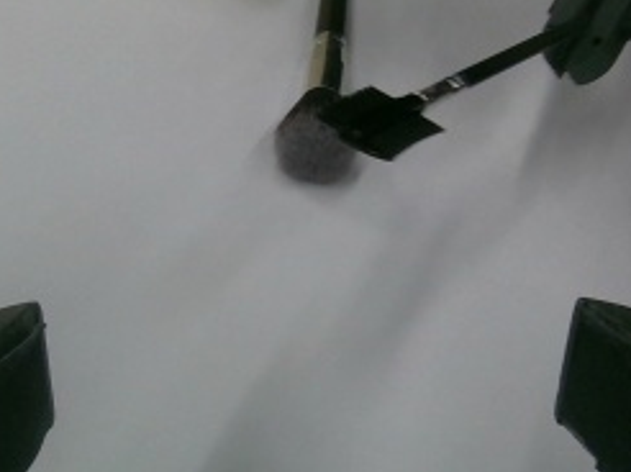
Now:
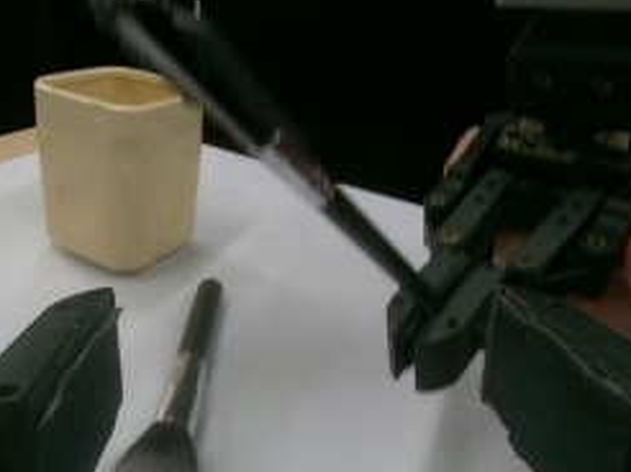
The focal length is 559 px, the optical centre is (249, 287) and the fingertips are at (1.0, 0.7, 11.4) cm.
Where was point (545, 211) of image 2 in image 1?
out of view
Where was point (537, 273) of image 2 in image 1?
out of view
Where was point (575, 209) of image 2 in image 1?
out of view
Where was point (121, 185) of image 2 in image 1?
out of view
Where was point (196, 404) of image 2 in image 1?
[343, 74]
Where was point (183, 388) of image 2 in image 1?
[329, 61]
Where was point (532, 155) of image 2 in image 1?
out of view
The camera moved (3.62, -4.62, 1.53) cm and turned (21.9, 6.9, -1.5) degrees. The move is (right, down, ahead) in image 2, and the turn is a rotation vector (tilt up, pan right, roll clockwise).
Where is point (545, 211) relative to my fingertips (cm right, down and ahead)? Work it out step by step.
In image 1: out of view, so can't triangulate
Depth ~ 20.1 cm
Right of the camera = (x - centre x) * depth / focal length = (545 - 249) * 20.1 / 559 = 10.6 cm
Down from the camera = (y - centre y) * depth / focal length = (211 - 287) * 20.1 / 559 = -2.7 cm
From the fingertips = (right, down, depth) - fingertips = (10.6, -2.7, 20.1) - (1.0, 0.7, 11.4) = (9.6, -3.4, 8.7) cm
Between the fingers? no
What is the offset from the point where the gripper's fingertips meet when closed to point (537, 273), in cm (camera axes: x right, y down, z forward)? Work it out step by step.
In image 1: out of view, so can't triangulate
Depth ~ 16.7 cm
Right of the camera = (x - centre x) * depth / focal length = (537 - 249) * 16.7 / 559 = 8.6 cm
Down from the camera = (y - centre y) * depth / focal length = (273 - 287) * 16.7 / 559 = -0.4 cm
From the fingertips = (right, down, depth) - fingertips = (8.6, -0.4, 16.7) - (1.0, 0.7, 11.4) = (7.6, -1.1, 5.3) cm
Between the fingers? no
